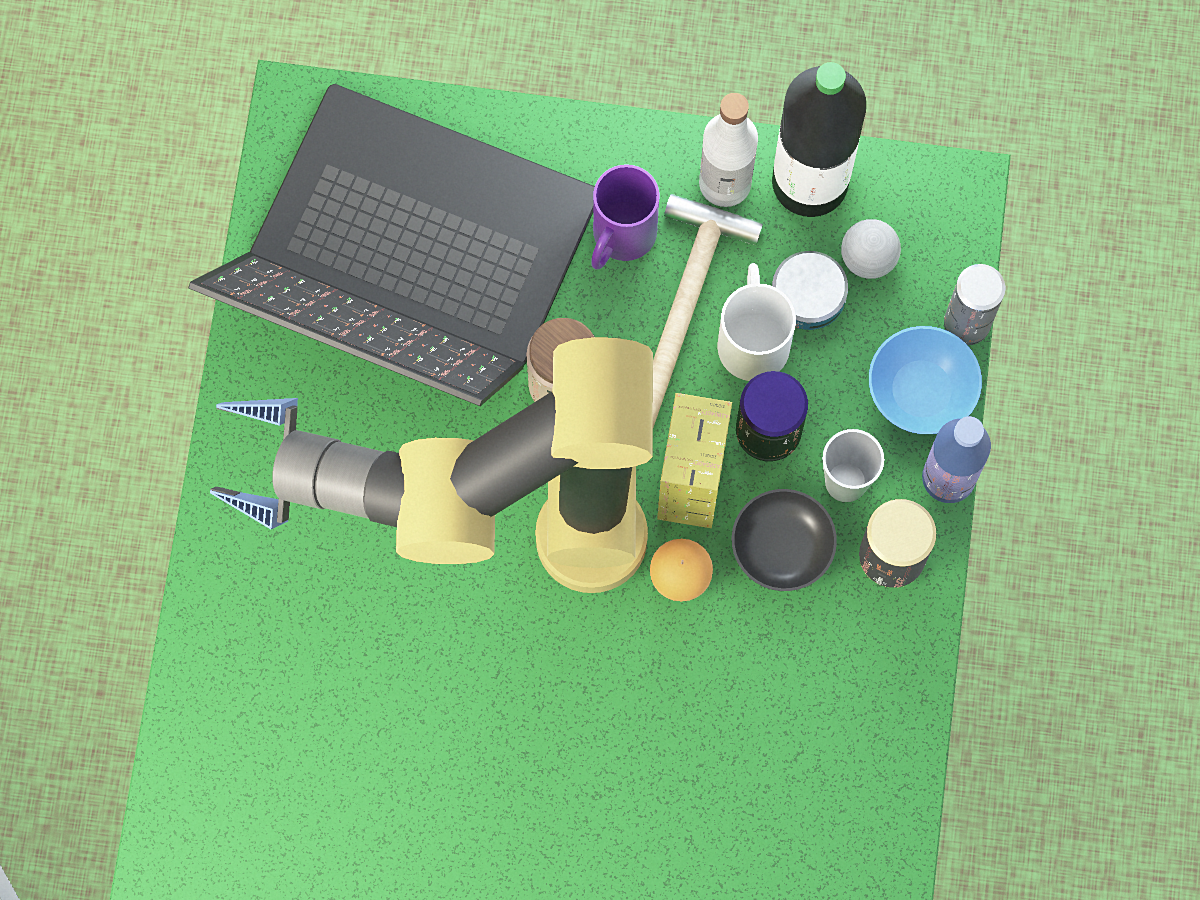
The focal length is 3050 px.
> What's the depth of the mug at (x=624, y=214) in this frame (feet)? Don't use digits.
Eleven feet
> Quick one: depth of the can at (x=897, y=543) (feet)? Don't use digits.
Eleven feet
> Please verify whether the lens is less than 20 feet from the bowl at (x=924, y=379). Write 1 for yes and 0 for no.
1
